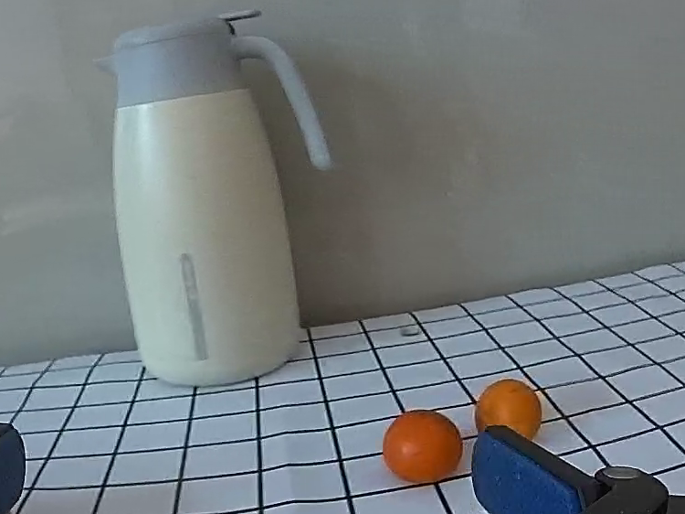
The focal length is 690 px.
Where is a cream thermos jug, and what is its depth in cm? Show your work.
Pixel: (197, 193)
Opposite edges: (203, 18), (245, 378)
Size in pixels = sqrt((245 - 203)^2 + (378 - 18)^2) = 362 px
Actual size: about 26.8 cm
Depth = focal length * actual size / size in pixels = 690 * 26.8 / 362 = 51.1 cm
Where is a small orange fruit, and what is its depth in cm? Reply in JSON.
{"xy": [421, 444], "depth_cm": 33.9}
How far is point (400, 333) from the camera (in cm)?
56.4
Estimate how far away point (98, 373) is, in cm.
57.3
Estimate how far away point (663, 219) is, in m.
0.61
